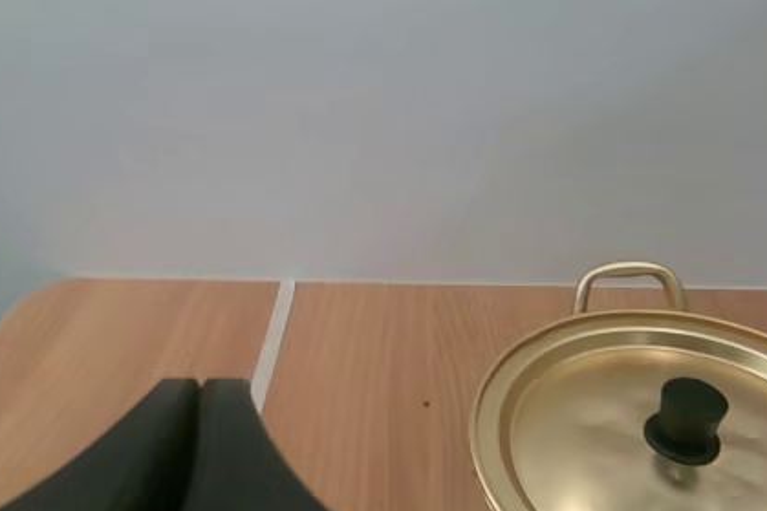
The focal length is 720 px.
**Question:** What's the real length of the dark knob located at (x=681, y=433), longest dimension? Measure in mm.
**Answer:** approx. 33 mm

